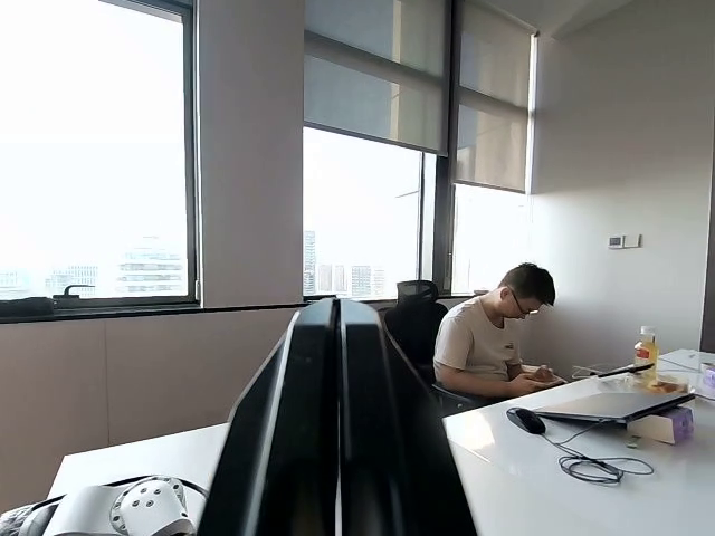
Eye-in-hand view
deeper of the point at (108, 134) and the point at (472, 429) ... point at (108, 134)
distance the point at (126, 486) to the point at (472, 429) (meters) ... 0.74
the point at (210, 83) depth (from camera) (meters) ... 1.32
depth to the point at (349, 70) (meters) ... 1.63
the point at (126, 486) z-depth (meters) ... 0.30
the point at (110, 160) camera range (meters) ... 1.28
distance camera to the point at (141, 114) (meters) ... 1.31
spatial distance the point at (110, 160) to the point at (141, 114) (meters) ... 0.21
